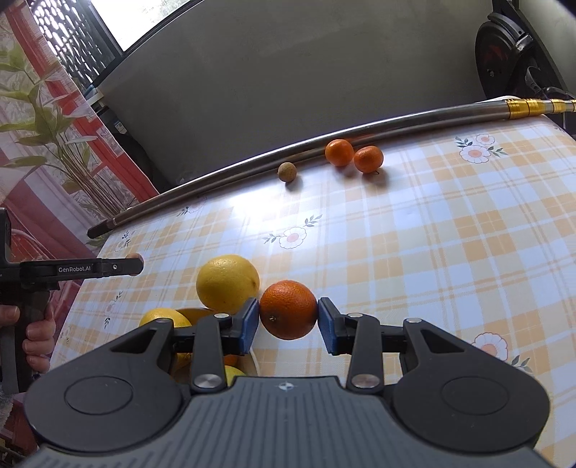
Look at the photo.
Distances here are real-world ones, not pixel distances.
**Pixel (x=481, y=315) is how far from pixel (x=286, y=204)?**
0.250 metres.

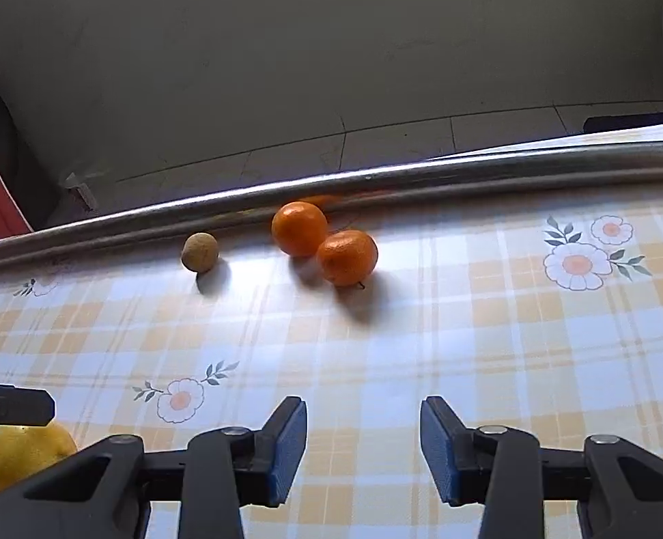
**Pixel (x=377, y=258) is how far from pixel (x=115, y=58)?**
1.358 metres.

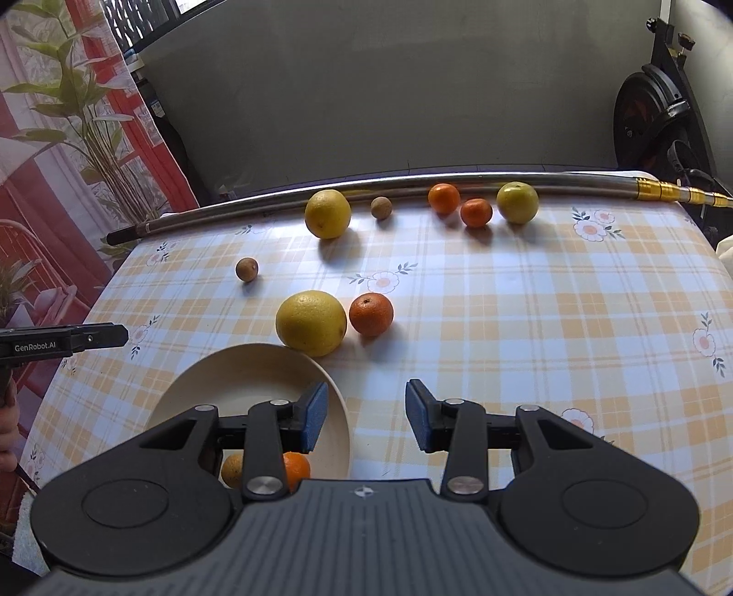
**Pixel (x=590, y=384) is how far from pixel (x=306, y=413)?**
0.224 metres.

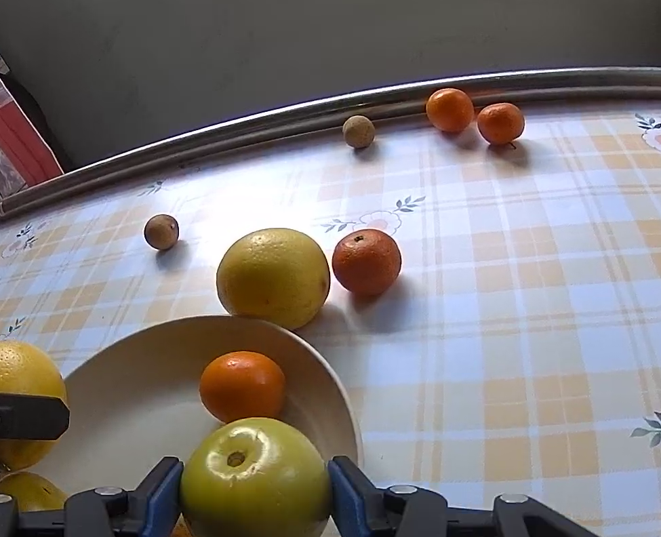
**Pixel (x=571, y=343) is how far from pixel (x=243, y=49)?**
1.391 metres.

